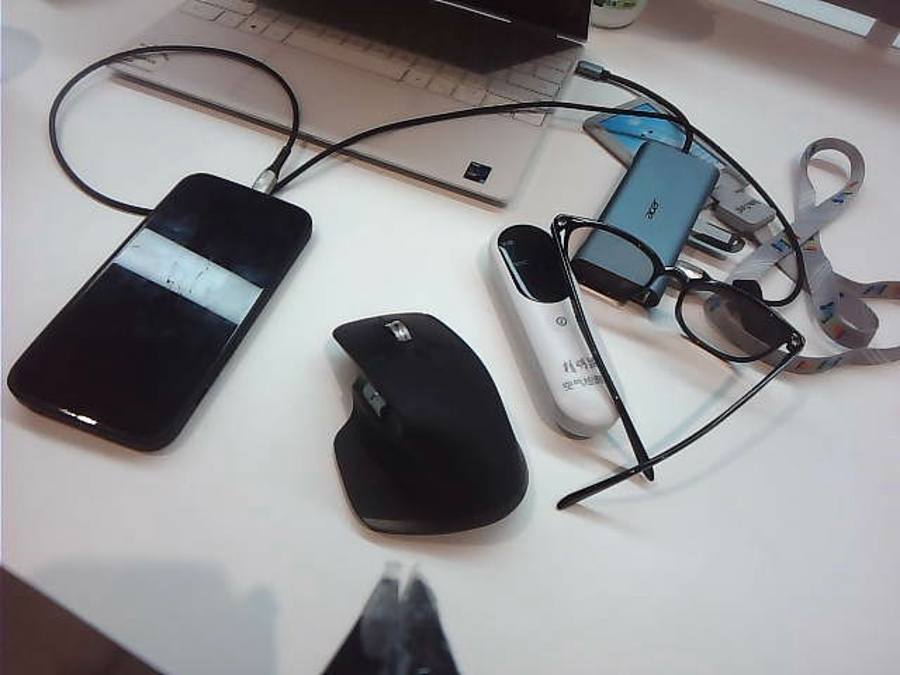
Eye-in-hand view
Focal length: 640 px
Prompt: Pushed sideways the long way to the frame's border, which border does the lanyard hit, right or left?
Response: left

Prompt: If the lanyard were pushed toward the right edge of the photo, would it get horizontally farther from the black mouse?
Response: yes

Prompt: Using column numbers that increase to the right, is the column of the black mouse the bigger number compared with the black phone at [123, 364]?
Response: yes

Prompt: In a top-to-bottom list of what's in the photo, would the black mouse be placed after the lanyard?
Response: yes

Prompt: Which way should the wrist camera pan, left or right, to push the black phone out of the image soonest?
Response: right

